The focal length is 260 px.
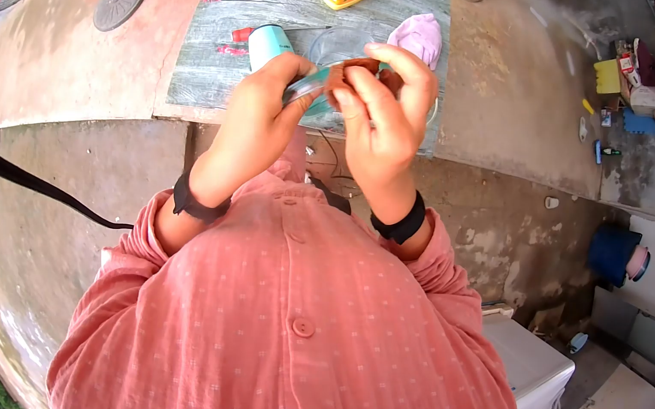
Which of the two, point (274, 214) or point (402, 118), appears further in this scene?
point (274, 214)

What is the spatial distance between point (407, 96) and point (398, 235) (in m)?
0.153

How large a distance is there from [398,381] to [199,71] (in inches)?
26.56

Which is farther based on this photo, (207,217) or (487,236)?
(487,236)

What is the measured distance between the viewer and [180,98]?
0.524 m

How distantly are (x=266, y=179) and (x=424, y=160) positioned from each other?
1.159 meters

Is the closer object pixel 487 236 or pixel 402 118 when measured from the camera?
pixel 402 118

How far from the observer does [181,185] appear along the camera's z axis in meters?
0.214

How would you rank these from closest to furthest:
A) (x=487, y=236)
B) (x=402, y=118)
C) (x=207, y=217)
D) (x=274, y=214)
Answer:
(x=402, y=118) → (x=207, y=217) → (x=274, y=214) → (x=487, y=236)

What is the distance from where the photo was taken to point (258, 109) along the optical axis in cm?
18.0

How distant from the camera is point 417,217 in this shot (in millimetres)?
274

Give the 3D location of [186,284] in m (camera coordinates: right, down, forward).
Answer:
(-0.103, 0.060, 0.168)

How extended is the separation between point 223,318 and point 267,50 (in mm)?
466

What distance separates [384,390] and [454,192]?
4.962 feet

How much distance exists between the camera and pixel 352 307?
0.627 ft

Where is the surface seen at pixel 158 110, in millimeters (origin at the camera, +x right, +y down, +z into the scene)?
(-777, -429, 977)

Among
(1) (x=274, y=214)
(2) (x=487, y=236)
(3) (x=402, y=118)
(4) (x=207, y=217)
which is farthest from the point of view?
(2) (x=487, y=236)

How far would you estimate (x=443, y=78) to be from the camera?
0.605 m

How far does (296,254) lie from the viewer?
0.217 m

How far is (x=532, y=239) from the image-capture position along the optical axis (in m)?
1.631

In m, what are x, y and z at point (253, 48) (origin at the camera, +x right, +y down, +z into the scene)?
(-0.153, -0.323, 0.461)

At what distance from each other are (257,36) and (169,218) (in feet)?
1.350

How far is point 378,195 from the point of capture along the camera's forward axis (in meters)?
0.238
